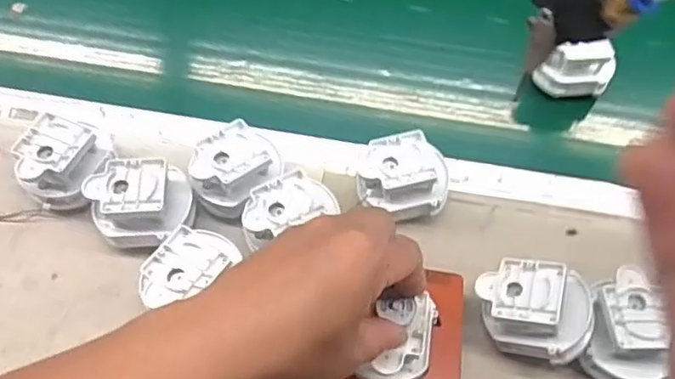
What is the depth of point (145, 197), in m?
0.42
